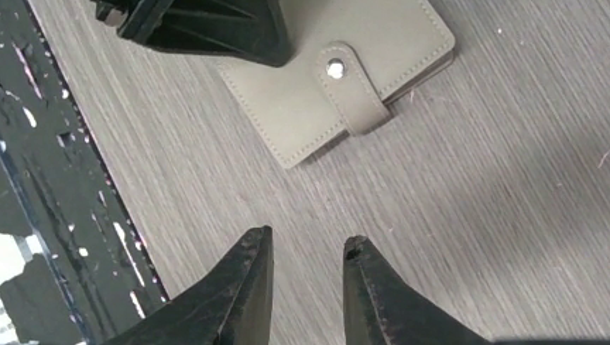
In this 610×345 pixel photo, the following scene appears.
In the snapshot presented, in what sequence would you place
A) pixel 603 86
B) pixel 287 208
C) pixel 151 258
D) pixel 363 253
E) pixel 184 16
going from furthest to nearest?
pixel 151 258
pixel 287 208
pixel 603 86
pixel 184 16
pixel 363 253

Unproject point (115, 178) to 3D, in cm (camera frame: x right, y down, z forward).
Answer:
(-11.1, 0.4, 36.0)

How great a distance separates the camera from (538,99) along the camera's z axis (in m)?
0.29

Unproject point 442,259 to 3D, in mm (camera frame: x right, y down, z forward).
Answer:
(69, 44, 305)

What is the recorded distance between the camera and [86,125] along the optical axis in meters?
0.36

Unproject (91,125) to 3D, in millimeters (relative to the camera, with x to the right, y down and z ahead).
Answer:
(-126, -28, 363)

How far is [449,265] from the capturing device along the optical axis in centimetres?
30.4

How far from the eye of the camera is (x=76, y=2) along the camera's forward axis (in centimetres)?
36.2

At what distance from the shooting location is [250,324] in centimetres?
10.5

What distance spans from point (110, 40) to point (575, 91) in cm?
25.3

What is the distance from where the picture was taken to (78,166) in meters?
0.37

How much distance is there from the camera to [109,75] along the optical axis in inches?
14.09

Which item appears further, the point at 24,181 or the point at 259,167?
the point at 24,181

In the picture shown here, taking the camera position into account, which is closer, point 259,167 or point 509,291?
point 509,291

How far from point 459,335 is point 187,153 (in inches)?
10.87

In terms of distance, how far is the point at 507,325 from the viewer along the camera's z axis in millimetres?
297

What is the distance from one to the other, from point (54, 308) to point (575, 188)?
302 millimetres

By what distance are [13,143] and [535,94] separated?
0.30 meters

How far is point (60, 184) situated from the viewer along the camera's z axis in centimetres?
37.1

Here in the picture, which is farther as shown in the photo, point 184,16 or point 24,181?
point 24,181

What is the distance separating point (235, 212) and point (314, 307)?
0.220ft

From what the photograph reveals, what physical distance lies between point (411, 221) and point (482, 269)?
0.04 m

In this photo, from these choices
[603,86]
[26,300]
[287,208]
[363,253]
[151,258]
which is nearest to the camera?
[363,253]
